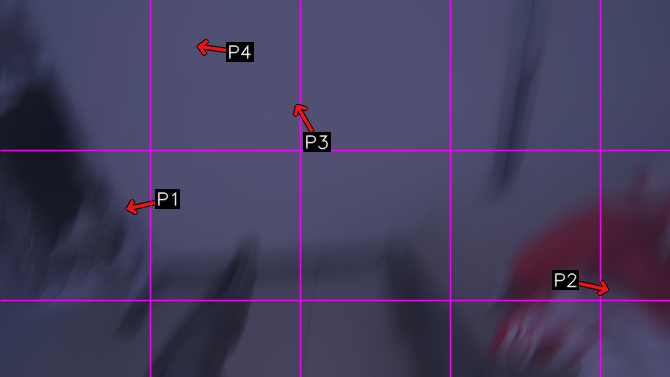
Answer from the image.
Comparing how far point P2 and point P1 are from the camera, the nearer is point P2.
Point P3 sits 72 cm from the camera.
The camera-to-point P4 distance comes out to 67 cm.
